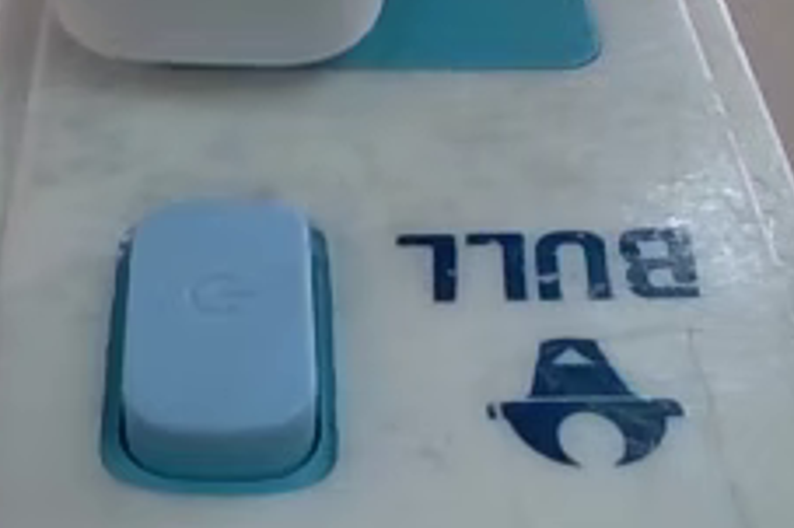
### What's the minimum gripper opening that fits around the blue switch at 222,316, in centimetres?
1.2 centimetres.

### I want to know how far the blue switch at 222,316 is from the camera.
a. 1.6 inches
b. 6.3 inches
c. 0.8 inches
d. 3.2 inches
d

